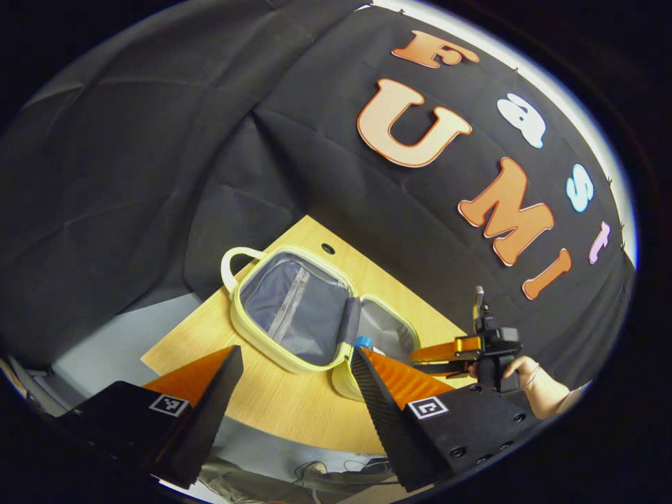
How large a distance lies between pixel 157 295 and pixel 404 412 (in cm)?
128.1

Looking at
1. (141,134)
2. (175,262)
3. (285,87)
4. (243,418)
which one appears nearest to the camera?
(243,418)

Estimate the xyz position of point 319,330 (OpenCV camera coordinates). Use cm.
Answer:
(-2.9, 18.1, 42.8)

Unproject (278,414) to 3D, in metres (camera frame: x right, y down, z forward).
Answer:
(-0.078, 0.298, 0.263)

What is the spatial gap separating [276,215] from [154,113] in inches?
27.56

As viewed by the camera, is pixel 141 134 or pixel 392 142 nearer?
pixel 141 134

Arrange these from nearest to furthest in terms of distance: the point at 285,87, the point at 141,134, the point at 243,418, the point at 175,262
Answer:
the point at 243,418
the point at 141,134
the point at 285,87
the point at 175,262

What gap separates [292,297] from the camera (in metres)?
0.472

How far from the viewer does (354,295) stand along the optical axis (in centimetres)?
57.0

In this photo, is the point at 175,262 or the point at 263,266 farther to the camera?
the point at 175,262

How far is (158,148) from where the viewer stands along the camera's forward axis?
0.394 meters

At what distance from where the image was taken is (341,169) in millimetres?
775

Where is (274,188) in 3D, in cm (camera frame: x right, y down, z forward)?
(-25.1, -30.7, 88.6)

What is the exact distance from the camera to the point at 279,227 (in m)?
0.982

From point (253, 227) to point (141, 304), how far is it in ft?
2.595

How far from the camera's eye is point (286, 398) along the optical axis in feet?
0.972

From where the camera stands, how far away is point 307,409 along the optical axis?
29.7cm

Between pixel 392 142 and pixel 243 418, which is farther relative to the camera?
pixel 392 142

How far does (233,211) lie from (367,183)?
1.849 ft

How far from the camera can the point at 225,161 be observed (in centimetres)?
73.3

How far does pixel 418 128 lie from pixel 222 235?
946 millimetres

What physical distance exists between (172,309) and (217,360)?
4.065 ft

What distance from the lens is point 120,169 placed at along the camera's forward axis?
0.324 meters
